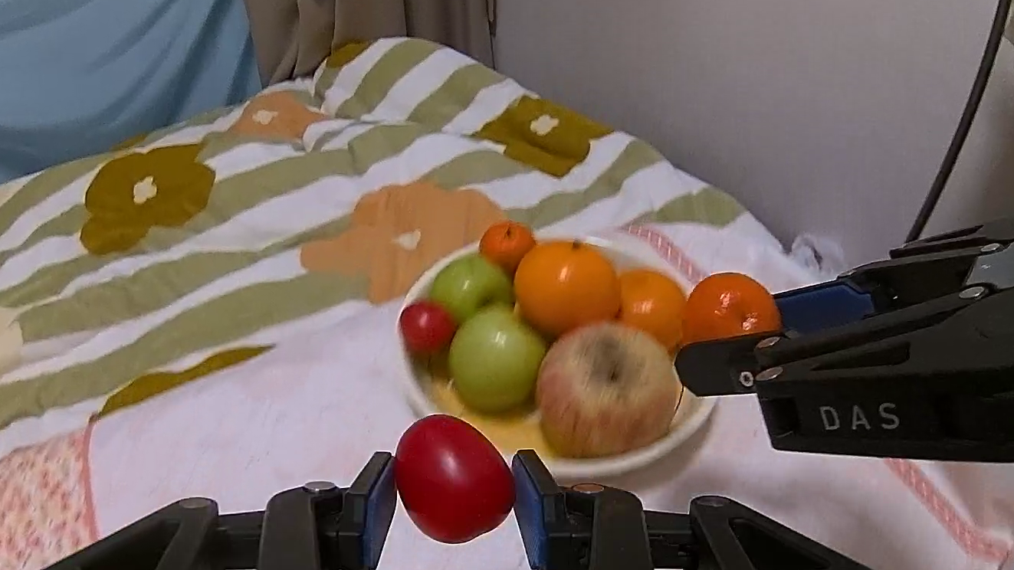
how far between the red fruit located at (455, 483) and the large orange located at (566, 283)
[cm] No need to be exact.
About 19 centimetres.
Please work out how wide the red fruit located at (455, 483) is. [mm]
About 27 millimetres.
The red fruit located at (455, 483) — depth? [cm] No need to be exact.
About 14 centimetres.
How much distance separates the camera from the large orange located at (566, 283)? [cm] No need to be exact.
About 30 centimetres.
